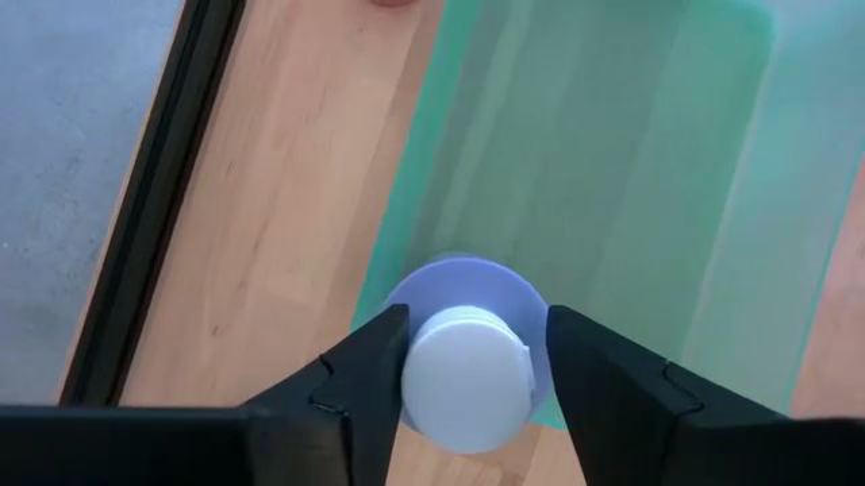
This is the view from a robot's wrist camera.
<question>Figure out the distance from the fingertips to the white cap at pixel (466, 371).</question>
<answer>2.1 cm.</answer>
